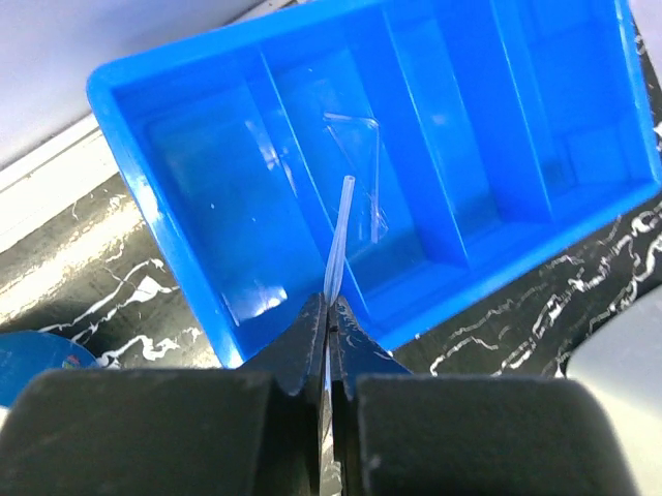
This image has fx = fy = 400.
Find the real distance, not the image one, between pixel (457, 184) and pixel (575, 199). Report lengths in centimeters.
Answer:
9.6cm.
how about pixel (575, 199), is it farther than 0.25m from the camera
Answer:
Yes.
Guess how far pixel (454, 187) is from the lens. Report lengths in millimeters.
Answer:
342mm.
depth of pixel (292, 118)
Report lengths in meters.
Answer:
0.292m.
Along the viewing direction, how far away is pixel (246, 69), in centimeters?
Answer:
24.6cm.
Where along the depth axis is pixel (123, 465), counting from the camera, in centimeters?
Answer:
2.9cm.
